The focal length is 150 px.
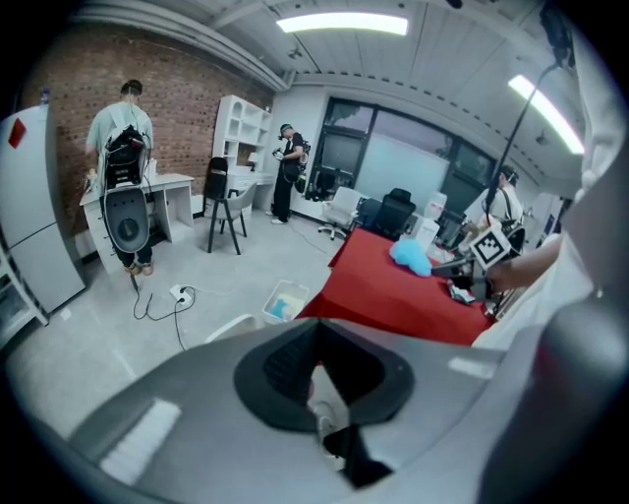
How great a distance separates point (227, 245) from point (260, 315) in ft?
3.422

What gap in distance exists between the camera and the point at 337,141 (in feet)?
8.576

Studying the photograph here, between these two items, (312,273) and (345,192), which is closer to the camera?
(312,273)

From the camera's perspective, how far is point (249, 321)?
411 mm

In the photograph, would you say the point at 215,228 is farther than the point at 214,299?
Yes

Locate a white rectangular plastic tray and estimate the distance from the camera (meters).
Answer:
(280, 294), 1.224 meters

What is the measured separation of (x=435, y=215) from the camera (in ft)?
6.663

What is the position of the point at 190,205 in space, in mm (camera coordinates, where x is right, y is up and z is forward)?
(-1514, 497, 1454)

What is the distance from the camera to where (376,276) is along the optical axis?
45.2 centimetres

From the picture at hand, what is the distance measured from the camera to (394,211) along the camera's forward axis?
2010 mm

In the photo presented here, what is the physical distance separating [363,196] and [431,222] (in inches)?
53.62

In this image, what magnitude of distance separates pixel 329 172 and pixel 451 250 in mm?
3075

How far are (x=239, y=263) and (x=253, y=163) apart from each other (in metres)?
2.177

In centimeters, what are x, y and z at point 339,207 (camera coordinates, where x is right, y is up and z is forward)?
(43.7, 70.8, 262.1)

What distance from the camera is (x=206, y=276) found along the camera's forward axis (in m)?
1.180

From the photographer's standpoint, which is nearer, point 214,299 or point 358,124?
point 214,299

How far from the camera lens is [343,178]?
287.8cm

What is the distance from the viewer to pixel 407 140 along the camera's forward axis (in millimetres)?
2167
